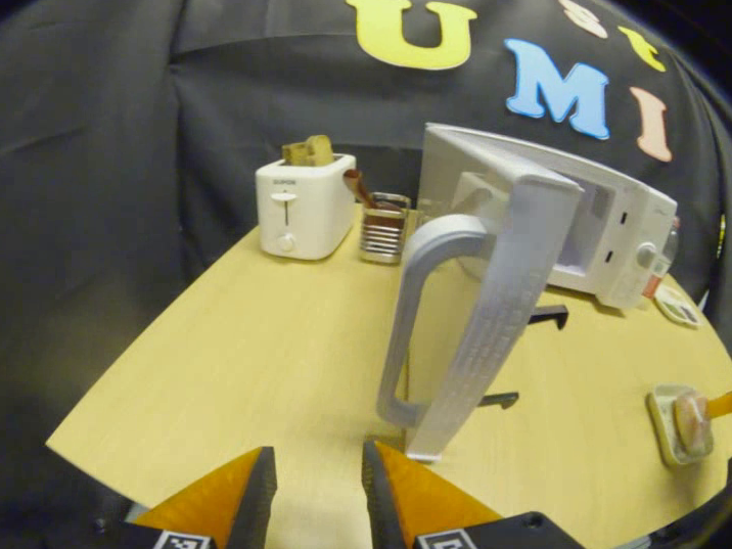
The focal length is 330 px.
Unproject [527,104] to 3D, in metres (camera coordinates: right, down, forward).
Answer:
(0.504, -0.592, 0.767)

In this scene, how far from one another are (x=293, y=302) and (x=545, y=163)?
0.434 m

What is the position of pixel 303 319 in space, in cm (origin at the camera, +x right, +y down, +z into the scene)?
(-8.0, 6.5, 40.8)

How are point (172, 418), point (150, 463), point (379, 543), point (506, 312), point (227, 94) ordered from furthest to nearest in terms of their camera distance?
point (227, 94) → point (172, 418) → point (150, 463) → point (506, 312) → point (379, 543)

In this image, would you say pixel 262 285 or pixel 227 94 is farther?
pixel 227 94

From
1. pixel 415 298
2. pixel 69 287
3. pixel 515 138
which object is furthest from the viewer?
pixel 515 138

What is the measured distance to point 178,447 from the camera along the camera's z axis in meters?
0.220

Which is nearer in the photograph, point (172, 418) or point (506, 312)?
point (506, 312)

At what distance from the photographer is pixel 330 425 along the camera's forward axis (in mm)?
273

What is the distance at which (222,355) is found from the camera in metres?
0.335

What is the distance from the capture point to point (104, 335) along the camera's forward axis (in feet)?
1.855

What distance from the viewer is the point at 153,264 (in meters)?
0.718

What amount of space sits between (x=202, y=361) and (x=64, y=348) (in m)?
0.464

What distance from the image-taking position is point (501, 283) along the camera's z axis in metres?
0.137

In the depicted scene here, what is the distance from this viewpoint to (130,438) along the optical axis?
0.213 m

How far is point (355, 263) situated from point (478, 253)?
416 millimetres

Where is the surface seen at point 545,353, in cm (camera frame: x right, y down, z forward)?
(25.5, 11.3, 39.3)

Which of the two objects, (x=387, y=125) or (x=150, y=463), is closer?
(x=150, y=463)

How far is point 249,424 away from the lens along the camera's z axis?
0.260 m

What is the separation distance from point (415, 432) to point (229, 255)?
46.7 cm

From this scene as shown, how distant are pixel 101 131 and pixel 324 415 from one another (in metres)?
0.766

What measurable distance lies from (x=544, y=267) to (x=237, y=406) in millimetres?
293

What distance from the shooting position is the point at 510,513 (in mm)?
193
